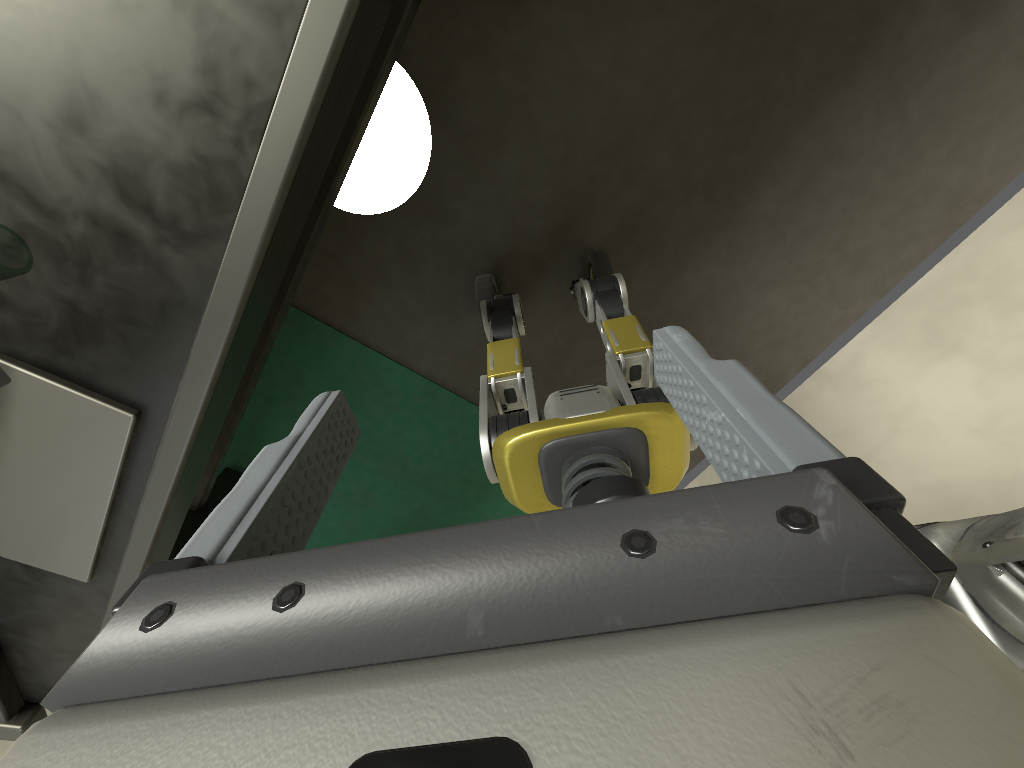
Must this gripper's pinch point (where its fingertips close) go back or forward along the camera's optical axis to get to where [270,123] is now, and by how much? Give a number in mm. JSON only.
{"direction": "forward", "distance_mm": 335}

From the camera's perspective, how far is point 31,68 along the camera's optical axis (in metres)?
0.46

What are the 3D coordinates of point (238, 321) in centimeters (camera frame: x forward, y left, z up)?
(60.9, 39.5, 9.0)

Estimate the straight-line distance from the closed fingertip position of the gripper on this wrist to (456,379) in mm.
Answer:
1483

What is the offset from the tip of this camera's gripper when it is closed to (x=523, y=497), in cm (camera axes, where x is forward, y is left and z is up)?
(49.9, -2.3, -17.6)

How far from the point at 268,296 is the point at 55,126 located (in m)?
0.28

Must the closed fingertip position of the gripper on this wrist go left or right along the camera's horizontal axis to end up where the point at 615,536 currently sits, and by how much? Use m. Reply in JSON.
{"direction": "right", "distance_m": 0.019}

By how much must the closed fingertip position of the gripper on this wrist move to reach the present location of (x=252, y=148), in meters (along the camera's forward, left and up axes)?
(0.347, 0.303, 0.279)

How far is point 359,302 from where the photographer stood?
57.69 inches

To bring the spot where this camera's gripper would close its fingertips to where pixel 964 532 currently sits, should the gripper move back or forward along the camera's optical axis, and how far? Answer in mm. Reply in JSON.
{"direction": "forward", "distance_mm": 115}

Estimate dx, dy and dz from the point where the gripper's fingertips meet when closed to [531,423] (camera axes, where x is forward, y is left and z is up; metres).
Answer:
(0.461, -0.033, -0.058)

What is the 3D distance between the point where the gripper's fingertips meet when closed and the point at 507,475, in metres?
0.50

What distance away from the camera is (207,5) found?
0.44 m

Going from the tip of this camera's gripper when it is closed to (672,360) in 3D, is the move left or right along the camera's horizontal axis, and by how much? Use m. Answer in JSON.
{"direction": "right", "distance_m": 0.053}

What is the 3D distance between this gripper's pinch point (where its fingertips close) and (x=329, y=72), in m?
0.51

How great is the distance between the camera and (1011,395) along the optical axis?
1.11m

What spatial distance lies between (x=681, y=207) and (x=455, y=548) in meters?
1.50

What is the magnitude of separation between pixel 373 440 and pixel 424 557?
1.78 m

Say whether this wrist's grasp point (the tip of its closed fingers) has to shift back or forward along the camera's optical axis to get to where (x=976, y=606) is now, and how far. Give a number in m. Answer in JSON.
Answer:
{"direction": "forward", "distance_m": 0.103}

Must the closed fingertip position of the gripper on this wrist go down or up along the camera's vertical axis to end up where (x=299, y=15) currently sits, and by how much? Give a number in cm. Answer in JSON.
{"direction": "up", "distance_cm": 38.6}
